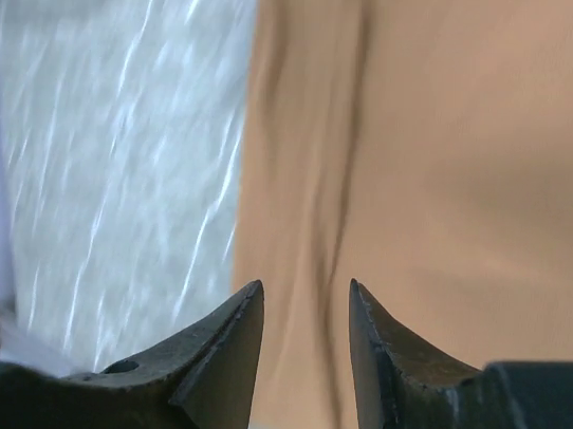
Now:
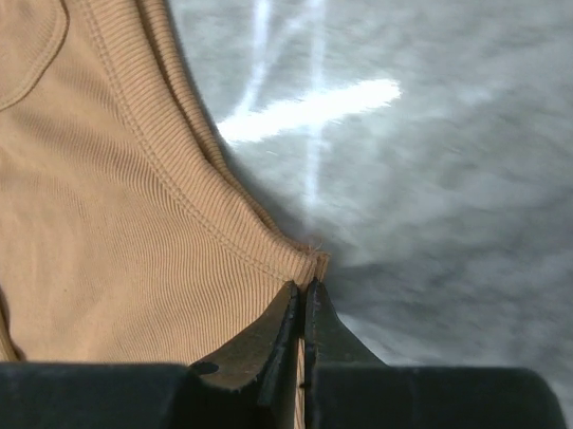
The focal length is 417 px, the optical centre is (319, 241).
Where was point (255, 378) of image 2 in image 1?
on the gripper
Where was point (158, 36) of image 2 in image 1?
out of view
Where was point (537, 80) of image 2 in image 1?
out of view
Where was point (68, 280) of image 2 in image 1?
out of view
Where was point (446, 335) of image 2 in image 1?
out of view
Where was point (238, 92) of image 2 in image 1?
out of view
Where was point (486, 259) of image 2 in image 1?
out of view
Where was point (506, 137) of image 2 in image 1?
out of view
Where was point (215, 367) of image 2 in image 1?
on the gripper
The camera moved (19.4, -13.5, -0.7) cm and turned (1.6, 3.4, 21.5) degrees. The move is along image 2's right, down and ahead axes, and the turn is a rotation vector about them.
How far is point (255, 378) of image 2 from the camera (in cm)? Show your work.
Match in image 1: it moves with the camera, so can't triangulate
Estimated depth ≈ 6.7 cm
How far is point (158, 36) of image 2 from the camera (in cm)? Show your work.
Match in image 1: out of view, so can't triangulate
Estimated depth ≈ 14.1 cm
